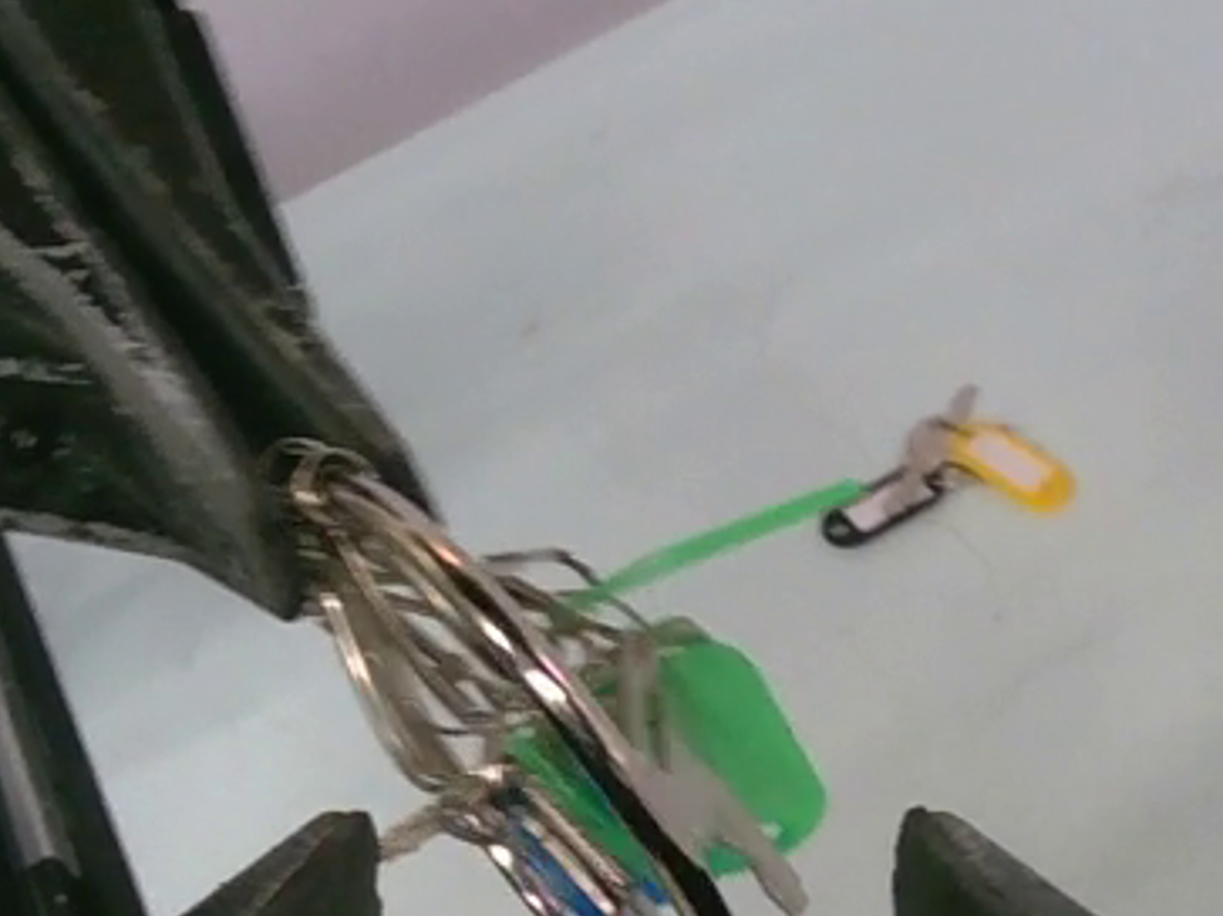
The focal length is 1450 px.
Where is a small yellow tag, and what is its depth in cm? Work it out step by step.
Pixel: (992, 449)
Endpoints: (957, 430), (1069, 500)
Size in pixels = √((1069 − 957)² + (500 − 430)²) = 132 px
Real size ≈ 4.8 cm
Distance from the camera = focal length × real size ÷ size in pixels = 1450 × 4.8 ÷ 132 = 52.7 cm
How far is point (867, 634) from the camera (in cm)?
49.9
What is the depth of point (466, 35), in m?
0.781
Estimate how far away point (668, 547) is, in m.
0.540
